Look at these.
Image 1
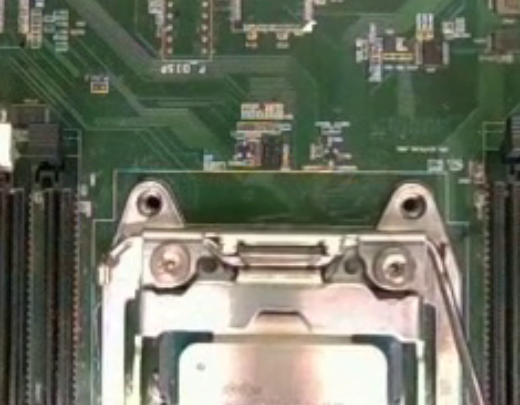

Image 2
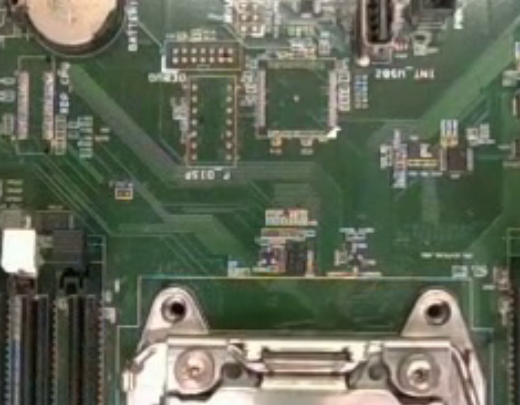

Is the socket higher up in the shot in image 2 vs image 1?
No

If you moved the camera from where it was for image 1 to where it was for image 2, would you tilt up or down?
Up

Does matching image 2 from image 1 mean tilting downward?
No

